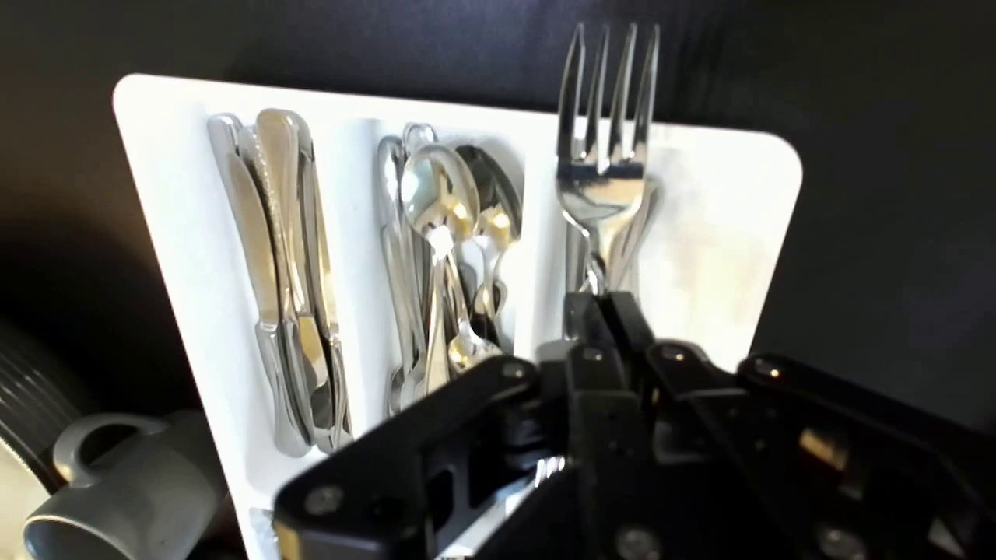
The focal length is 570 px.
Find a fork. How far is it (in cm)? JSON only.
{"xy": [600, 177], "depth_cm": 17.0}
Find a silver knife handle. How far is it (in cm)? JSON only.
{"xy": [289, 430], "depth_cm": 39.1}
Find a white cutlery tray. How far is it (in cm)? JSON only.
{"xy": [727, 172], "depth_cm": 24.4}
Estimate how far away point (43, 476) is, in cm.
34.9
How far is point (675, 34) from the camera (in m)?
0.23
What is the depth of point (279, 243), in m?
0.32
